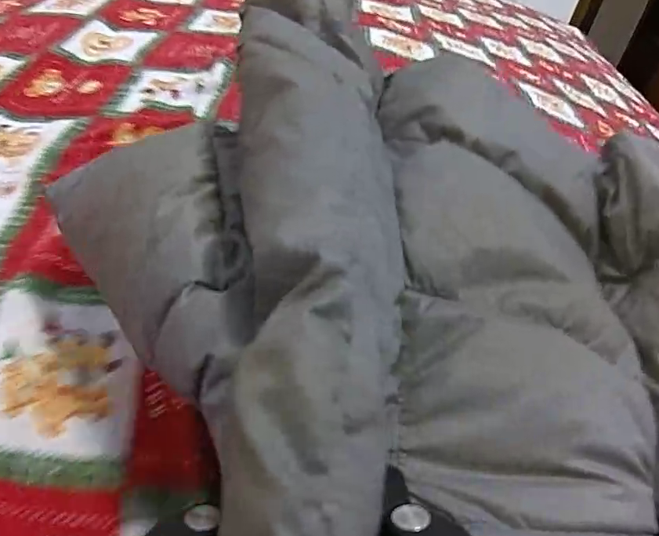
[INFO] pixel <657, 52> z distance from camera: 293.1cm
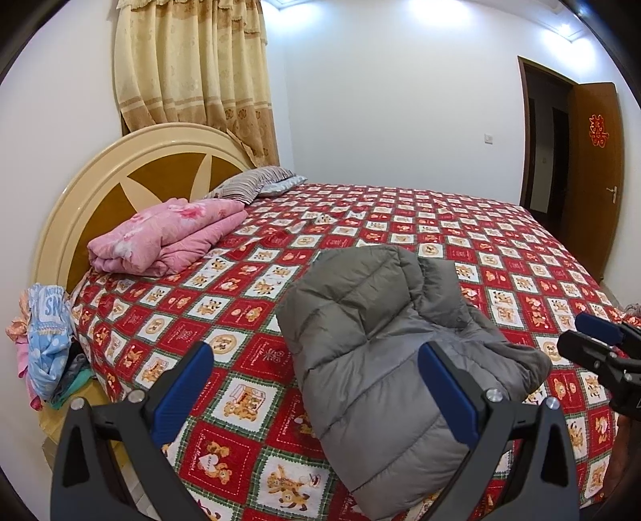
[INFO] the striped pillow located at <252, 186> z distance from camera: 129.6cm
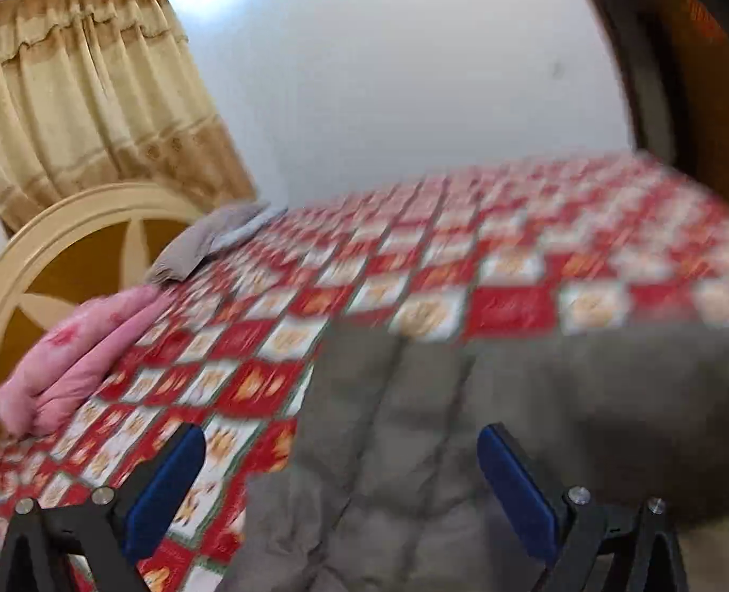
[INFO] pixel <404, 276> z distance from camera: 47.2cm
